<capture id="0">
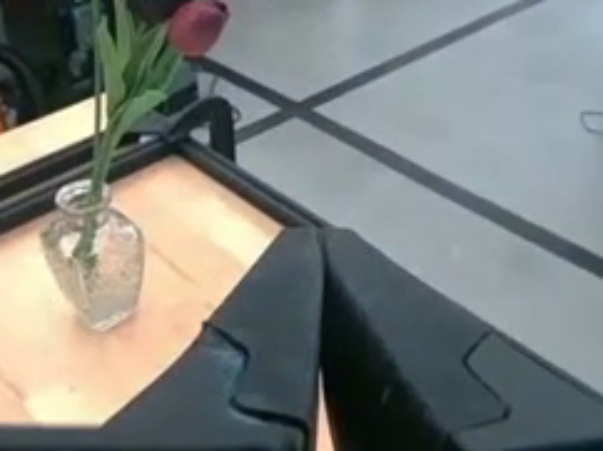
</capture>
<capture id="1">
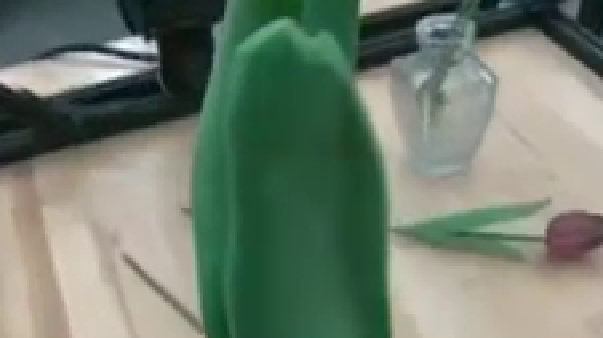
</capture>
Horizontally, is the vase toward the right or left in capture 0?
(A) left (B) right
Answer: (A)
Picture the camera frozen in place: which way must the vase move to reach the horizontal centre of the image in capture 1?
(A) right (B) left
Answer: (B)
